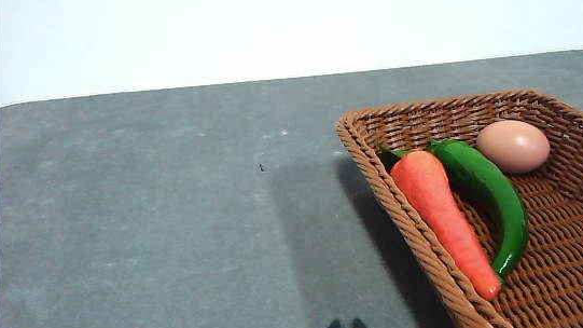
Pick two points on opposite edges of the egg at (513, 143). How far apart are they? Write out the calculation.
Real size ≈ 5.4 cm
Edge pixels: (491, 124), (540, 166)
Apparent size = √((540 − 491)² + (166 − 124)²) = 65 px
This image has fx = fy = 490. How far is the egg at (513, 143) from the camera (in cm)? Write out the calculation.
Depth = focal length × real size ÷ apparent size = 490 × 5.4 ÷ 65 = 40.7 cm
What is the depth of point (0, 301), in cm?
32.6
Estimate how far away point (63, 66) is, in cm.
65.6
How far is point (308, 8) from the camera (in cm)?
68.5
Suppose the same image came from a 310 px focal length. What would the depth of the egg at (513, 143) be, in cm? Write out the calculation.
Depth = focal length × real size ÷ apparent size = 310 × 5.4 ÷ 65 = 25.8 cm
